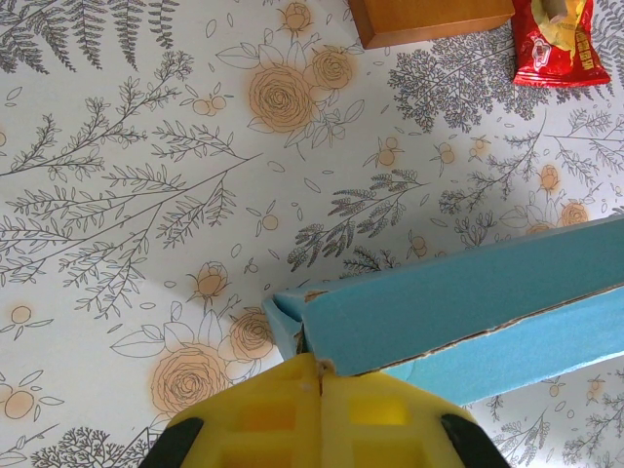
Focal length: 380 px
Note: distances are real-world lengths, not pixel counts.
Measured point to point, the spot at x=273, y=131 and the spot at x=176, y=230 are 8 cm apart.
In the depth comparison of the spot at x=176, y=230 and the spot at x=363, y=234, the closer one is the spot at x=176, y=230.
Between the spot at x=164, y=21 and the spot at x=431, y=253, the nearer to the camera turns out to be the spot at x=164, y=21.
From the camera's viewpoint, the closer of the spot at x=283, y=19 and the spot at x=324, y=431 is the spot at x=324, y=431.
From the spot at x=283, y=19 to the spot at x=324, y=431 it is 25 cm.
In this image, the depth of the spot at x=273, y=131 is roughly 23 cm.
